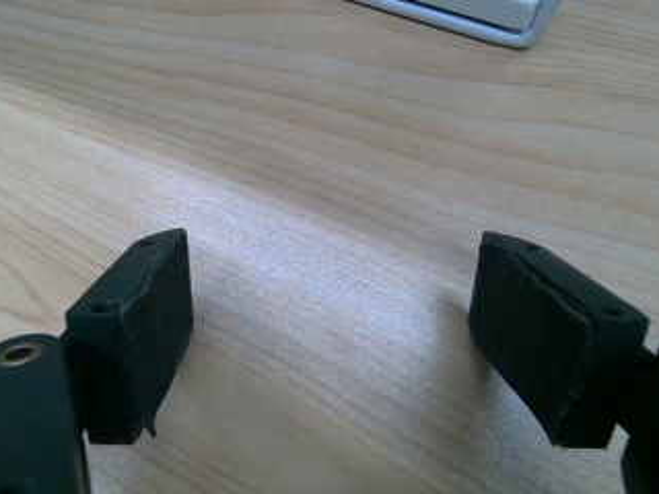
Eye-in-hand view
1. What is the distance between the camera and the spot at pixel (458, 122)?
14.0 cm.
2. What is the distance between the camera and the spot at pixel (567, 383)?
6.9 cm.
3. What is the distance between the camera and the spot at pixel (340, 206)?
12.2 cm.
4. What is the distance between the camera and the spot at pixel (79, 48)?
14.5 cm.
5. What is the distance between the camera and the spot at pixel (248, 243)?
11.5 cm.
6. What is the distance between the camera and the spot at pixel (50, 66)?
14.0 cm.
